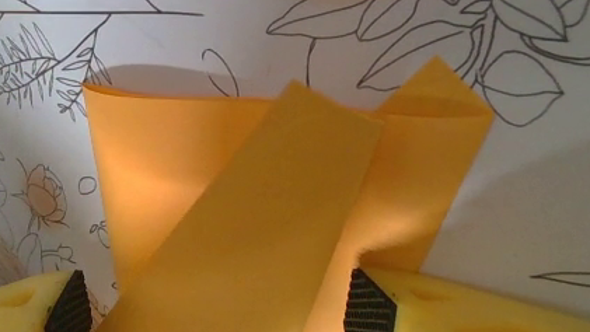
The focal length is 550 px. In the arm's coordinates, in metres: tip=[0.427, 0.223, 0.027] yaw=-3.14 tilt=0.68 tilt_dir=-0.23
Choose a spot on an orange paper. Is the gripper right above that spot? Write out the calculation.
Orange paper: at (247, 315)
Going straight down, the gripper lands at: (236, 281)
Offset right in the image ~ 0.002 m
Offset up in the image ~ -0.007 m
Image right, in the arm's axes = (cos(yaw), sin(yaw)) = (cos(-3.14), sin(-3.14)) = (-1.000, -0.002)
Image up, in the arm's axes = (-sin(yaw), cos(yaw)) = (0.002, -1.000)
Move = offset right * image right + offset up * image up = 0.002 * (-1.000, -0.002) + (-0.007) * (0.002, -1.000) = (-0.002, 0.007) m
New position = tip + move = (0.427, 0.223) + (-0.002, 0.007) = (0.425, 0.230) m
Distance to move = sqrt((-0.002)**2 + 0.007**2) = 0.007 m
Lined up (within 0.02 m)? 0.007 < 0.02, so yes
